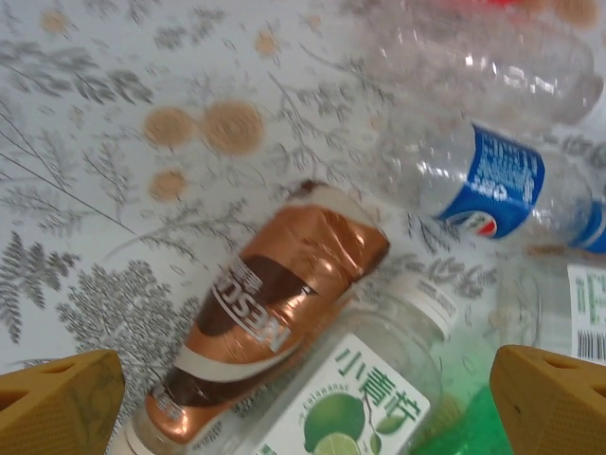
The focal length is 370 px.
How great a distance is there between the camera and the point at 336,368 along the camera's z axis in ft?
0.580

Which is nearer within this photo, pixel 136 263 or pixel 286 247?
pixel 286 247

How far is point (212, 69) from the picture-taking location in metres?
0.249

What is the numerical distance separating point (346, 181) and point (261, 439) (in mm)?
154

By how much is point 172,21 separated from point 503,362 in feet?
0.903

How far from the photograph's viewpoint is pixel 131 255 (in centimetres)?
21.7

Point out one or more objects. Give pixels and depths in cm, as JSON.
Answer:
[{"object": "lime-labelled bottle", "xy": [378, 402], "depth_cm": 17.4}, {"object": "copper-labelled bottle", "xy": [275, 302], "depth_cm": 16.3}]

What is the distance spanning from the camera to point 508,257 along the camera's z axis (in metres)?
0.243

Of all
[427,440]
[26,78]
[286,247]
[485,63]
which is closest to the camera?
[286,247]

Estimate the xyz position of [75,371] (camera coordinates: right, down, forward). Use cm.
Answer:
(-4.8, 3.1, 7.9)

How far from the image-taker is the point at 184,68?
247mm

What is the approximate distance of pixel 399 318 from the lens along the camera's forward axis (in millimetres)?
192

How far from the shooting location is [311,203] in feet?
0.562

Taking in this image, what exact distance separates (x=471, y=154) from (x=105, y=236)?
8.20 inches

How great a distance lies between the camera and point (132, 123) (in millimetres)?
234

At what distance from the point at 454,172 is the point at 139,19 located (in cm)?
22.8

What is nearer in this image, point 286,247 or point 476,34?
point 286,247

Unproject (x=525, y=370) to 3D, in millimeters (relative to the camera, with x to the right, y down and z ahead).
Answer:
(49, 31, 80)
